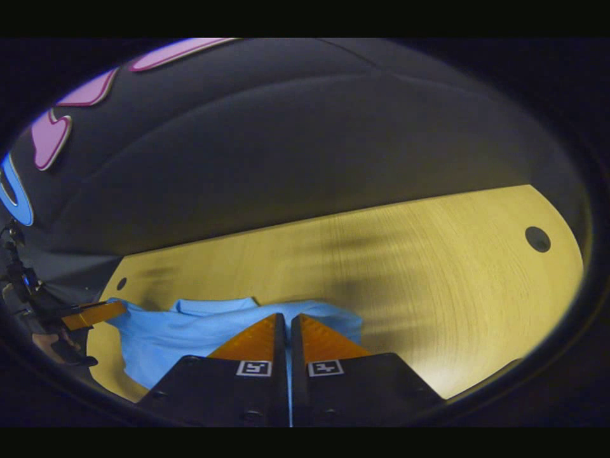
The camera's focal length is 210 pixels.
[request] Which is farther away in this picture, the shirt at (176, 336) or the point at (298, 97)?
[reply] shirt at (176, 336)
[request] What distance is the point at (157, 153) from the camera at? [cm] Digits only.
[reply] 17.9
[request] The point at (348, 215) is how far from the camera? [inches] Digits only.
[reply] 12.8
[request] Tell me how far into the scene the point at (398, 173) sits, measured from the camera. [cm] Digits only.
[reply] 25.2
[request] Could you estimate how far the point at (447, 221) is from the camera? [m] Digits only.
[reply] 0.251
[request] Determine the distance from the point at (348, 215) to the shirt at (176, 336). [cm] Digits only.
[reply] 33.2
